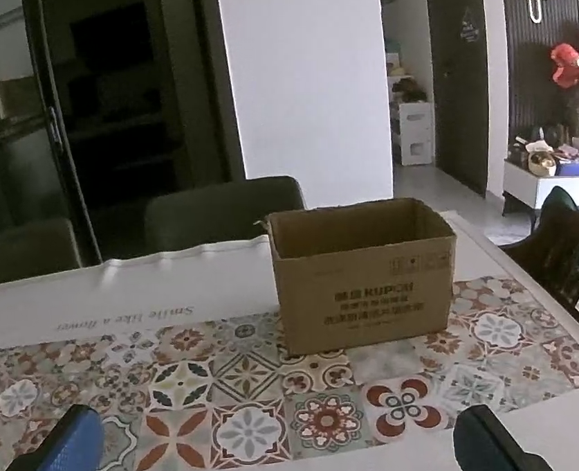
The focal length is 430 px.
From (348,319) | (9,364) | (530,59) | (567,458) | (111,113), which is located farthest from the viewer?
(530,59)

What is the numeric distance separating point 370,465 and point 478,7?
3.077 metres

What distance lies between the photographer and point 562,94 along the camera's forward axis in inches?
92.22

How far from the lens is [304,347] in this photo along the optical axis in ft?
1.800

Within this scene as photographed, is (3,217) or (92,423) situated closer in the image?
(92,423)

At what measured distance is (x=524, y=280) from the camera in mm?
654

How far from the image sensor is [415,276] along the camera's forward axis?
20.29 inches

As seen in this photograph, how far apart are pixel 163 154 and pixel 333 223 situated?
1.319m

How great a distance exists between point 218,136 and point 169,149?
25.4cm

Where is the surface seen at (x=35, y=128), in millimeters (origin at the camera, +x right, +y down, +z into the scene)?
(-1074, -490, 1555)

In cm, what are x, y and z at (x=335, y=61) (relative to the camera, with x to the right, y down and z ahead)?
(17.3, -65.9, 151.3)

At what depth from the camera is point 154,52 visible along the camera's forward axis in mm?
1590

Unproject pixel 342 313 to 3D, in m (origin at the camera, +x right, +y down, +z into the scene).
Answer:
(0.068, 0.098, 0.529)

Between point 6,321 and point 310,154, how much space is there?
4.038ft

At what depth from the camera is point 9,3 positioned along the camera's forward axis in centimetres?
131.5

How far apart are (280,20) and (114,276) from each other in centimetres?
110.2

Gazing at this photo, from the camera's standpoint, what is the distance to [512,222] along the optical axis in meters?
2.550

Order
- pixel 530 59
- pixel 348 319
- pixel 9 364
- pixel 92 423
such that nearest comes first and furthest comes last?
pixel 92 423 < pixel 348 319 < pixel 9 364 < pixel 530 59

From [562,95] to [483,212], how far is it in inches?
40.28

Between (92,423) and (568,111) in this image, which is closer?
(92,423)

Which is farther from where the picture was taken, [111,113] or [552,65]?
[552,65]

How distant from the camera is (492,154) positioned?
273.5 centimetres

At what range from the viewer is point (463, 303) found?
0.619 m
